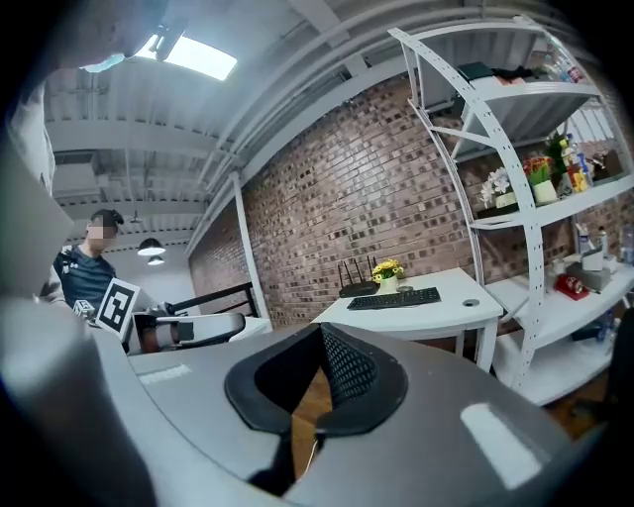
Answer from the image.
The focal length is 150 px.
How far into the scene is the spot at (x=205, y=209), counting from the camera (centimetres)?
=> Approximately 299cm.
So how far away from us is the spot at (x=362, y=248) in this picture (centimetres)?
=> I'd estimate 113cm.
Could you estimate how far the spot at (x=424, y=128) is from the camera (centimetres)?
=> About 74cm.
how far away is the spot at (x=273, y=166) from the camera in this shot
(in centimetres)
=> I'd estimate 159cm.
In the actual world, the spot at (x=332, y=221) is how far from the spot at (x=205, y=209) (centimetres)?
=> Just about 336cm.
At what distance from the camera does the spot at (x=213, y=133) appear (centimetres)?
=> 146cm, roughly.
From this vantage point, how far off is the spot at (x=224, y=242) (centimetres)?
=> I'd estimate 252cm.
the depth at the spot at (x=332, y=221) (centimetres)?
=> Estimated at 125cm.
